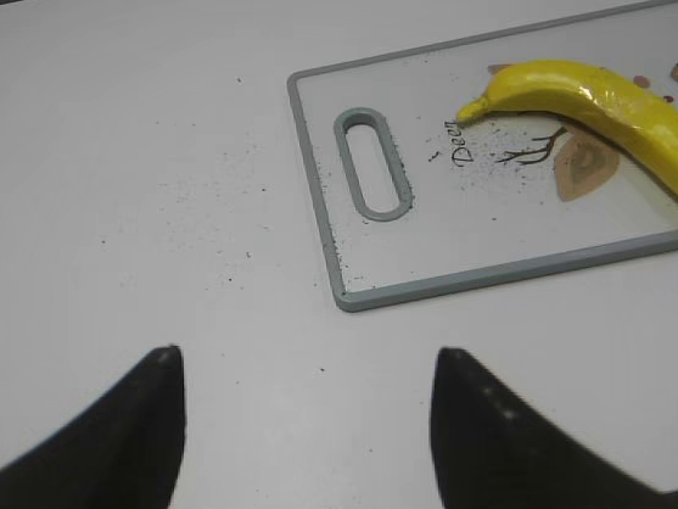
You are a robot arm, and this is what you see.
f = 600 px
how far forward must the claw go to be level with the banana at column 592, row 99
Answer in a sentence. I'd say 307 millimetres.
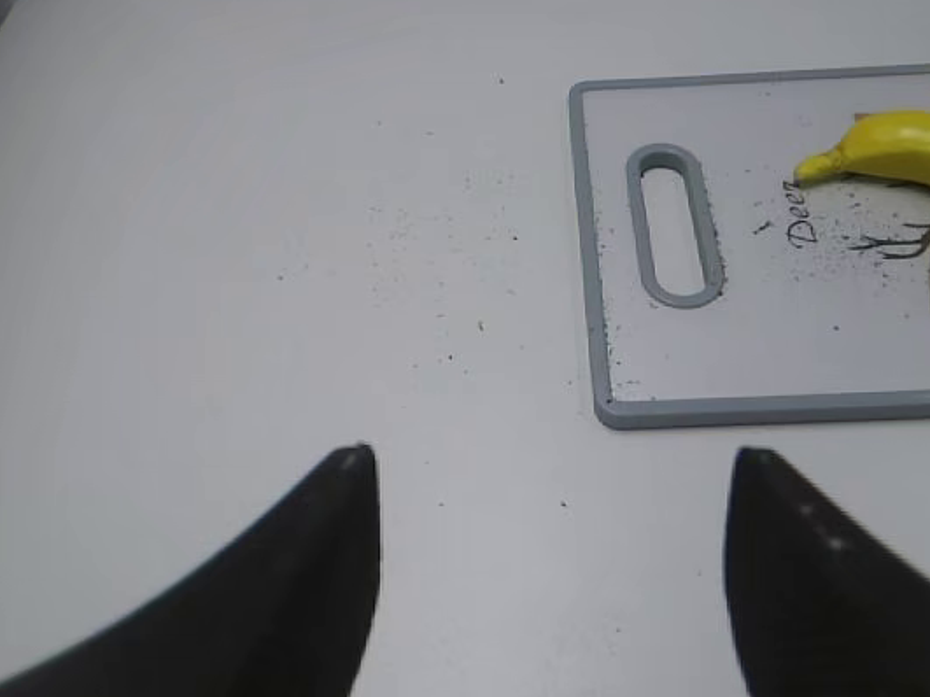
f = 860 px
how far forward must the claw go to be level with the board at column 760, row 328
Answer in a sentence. I'd say 260 millimetres.
